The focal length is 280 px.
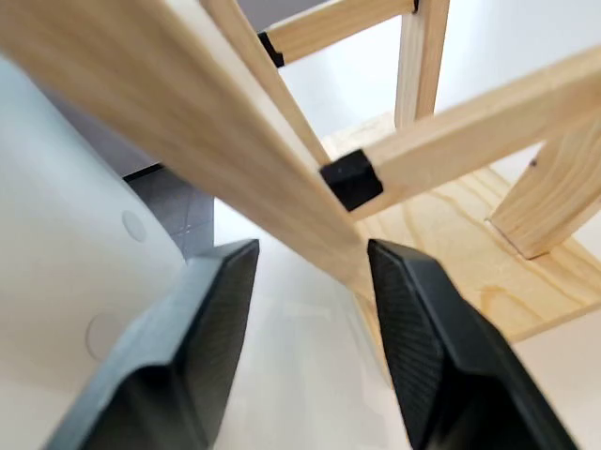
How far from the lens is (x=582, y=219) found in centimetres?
15.3

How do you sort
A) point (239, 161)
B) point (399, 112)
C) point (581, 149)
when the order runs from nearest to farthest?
point (239, 161) < point (581, 149) < point (399, 112)

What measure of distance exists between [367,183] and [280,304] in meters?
0.156

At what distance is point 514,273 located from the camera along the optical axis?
0.611 feet

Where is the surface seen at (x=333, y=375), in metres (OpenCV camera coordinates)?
(0.017, 0.087, 0.180)

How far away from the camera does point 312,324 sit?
204 millimetres

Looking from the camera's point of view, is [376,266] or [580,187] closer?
[376,266]

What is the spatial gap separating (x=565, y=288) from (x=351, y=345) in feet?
0.441

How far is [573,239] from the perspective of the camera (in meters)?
0.187

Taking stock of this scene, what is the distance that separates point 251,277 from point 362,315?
129 mm

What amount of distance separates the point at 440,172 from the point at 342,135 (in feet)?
0.835

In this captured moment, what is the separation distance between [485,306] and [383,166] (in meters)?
0.144

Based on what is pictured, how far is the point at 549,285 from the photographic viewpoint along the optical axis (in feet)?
0.575

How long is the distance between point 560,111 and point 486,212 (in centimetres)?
14.5

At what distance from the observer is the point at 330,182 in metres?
0.084

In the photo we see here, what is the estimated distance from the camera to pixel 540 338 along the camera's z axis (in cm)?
16.0

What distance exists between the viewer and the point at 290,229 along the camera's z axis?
0.090 meters

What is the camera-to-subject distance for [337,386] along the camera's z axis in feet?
0.576

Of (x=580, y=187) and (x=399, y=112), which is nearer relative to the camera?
(x=580, y=187)

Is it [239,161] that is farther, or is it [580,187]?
[580,187]

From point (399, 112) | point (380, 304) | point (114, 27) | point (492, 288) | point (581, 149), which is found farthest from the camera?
point (399, 112)

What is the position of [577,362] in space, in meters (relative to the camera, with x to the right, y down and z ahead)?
(0.143, 0.066, 0.148)

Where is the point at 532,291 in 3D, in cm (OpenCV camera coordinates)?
(14.0, 3.3, 17.6)
